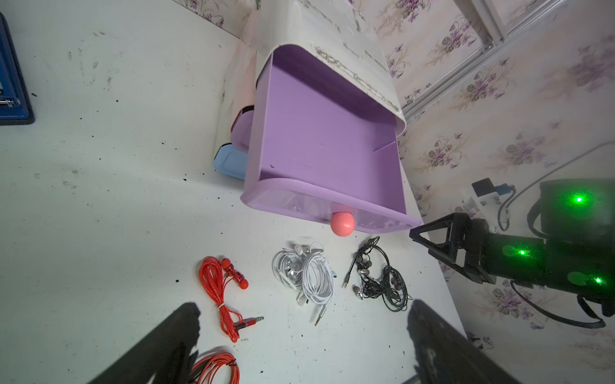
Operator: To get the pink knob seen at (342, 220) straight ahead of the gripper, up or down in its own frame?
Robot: down
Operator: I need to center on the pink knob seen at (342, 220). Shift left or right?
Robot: right
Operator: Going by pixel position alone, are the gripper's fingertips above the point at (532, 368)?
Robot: yes
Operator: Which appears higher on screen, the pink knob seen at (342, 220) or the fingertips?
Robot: the pink knob seen at (342, 220)
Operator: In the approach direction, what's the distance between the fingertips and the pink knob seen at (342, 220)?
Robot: roughly 11 centimetres
